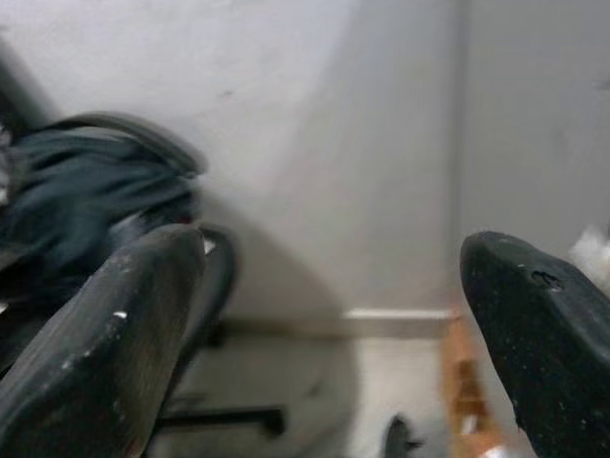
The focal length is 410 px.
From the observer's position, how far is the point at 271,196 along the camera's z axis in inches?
31.82

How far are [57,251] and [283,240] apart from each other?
449 mm

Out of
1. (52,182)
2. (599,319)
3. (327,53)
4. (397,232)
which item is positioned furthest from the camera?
(397,232)

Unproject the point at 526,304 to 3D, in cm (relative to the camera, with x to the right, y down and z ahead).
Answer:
(4.0, 1.4, 7.3)

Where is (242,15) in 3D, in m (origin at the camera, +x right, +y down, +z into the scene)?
(-0.091, -0.311, 0.591)

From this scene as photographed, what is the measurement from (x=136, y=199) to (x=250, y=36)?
0.294m

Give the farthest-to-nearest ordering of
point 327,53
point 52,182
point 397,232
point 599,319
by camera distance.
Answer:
point 397,232 > point 327,53 > point 52,182 > point 599,319

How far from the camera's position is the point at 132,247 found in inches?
3.04

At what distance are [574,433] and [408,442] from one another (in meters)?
0.864

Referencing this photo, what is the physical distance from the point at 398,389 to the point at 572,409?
0.896 metres

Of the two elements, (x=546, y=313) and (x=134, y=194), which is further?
(x=134, y=194)

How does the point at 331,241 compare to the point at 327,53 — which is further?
the point at 331,241

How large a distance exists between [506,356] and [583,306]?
19mm

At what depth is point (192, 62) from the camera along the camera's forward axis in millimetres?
643

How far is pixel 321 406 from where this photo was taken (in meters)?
0.884

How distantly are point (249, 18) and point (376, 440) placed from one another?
2.624 ft

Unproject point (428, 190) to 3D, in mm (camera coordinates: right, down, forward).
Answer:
(233, -73, 778)

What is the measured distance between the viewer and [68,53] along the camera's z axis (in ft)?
2.170

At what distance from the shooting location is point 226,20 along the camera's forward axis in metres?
0.597

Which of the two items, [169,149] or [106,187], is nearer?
[106,187]

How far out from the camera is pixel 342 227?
0.833 metres

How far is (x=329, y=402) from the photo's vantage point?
0.886m

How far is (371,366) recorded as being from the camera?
0.932m
